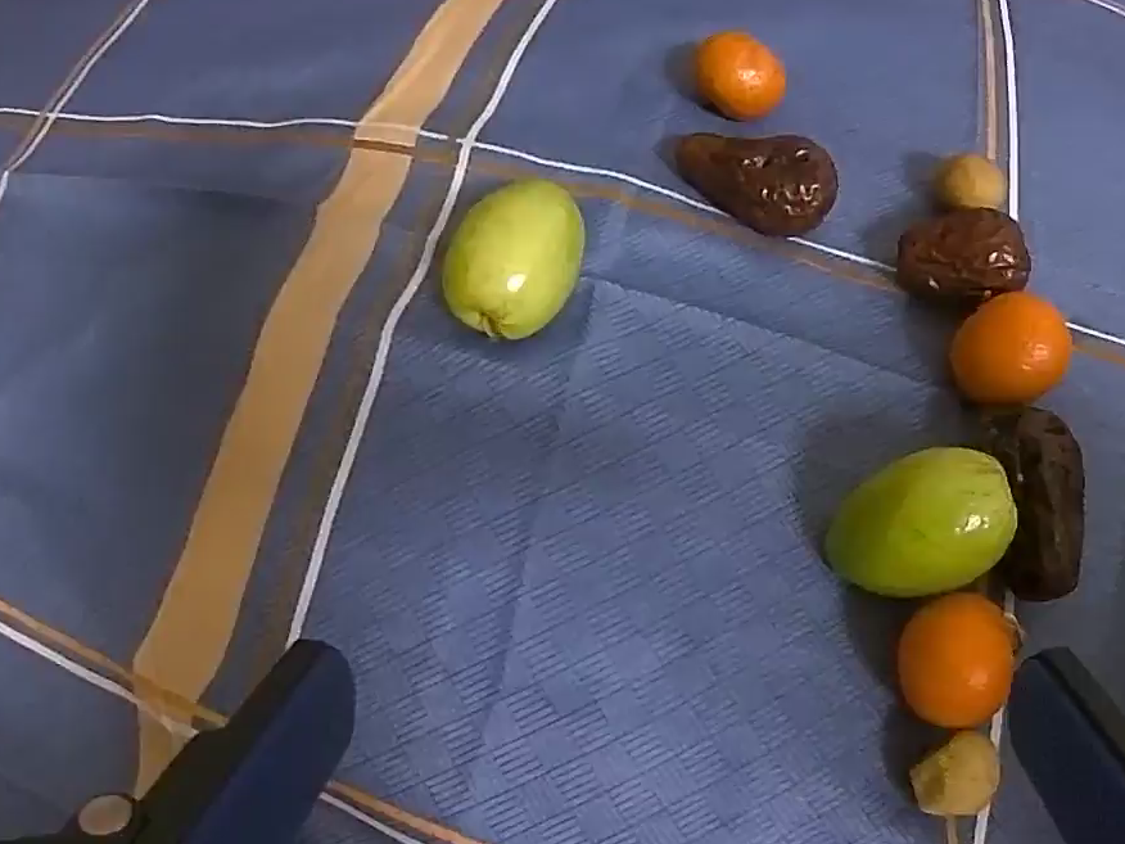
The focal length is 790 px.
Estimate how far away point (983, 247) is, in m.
0.233
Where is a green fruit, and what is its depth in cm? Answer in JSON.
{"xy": [921, 528], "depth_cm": 18.6}
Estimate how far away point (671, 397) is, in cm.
23.0
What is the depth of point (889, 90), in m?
0.290
